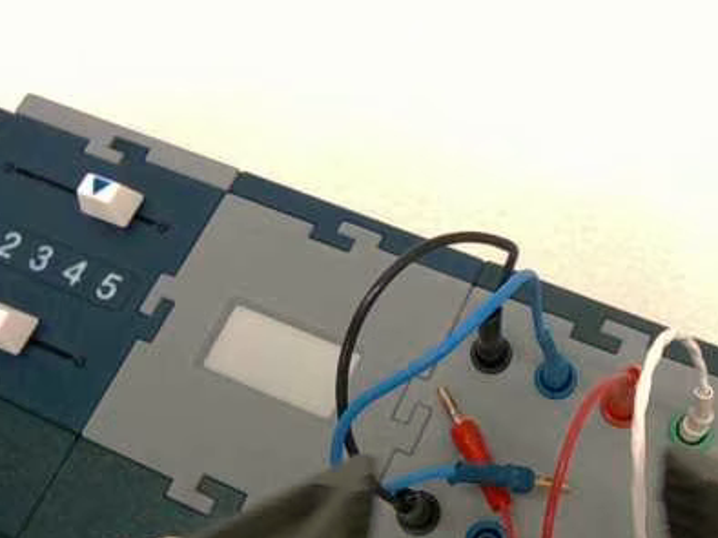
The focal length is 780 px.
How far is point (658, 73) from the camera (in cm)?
39.6
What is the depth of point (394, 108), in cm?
39.8
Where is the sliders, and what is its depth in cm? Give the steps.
Pixel: (110, 203)
Endpoints: (77, 187), (135, 212)
Size in the image = √((135 - 77)² + (212 - 187)²) = 63 px
Actual size ≈ 2.1 cm
Distance from the camera = focal length · actual size / size in the image = 780 · 2.1 / 63 = 26.0 cm
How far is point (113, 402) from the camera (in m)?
0.259
